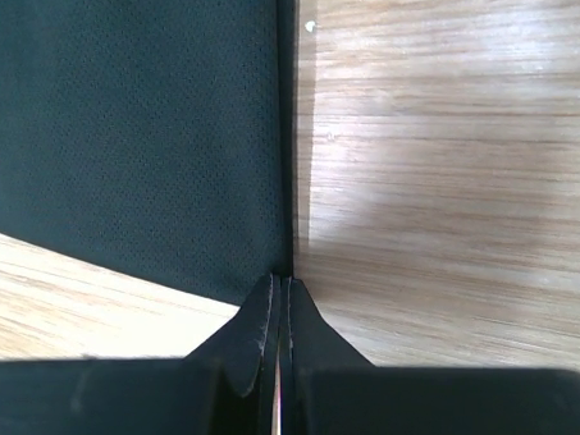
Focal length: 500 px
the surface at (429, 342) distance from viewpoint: 0.133 meters
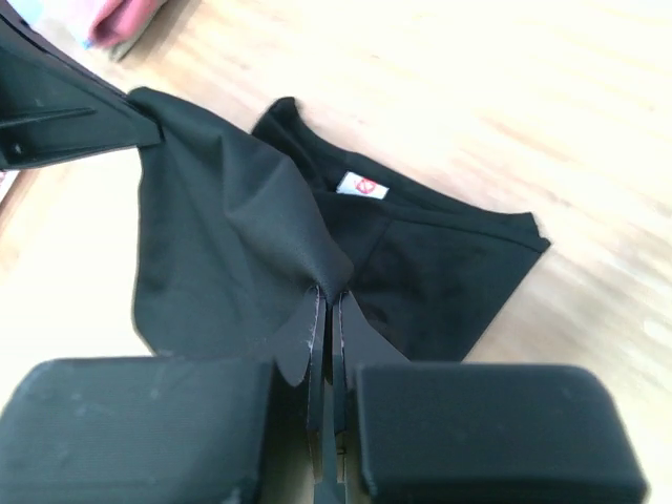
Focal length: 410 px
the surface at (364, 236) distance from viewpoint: 0.272 meters
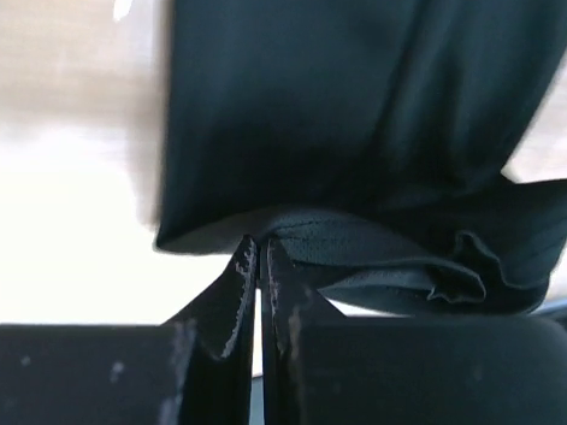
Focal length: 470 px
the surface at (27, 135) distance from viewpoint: 0.157 meters
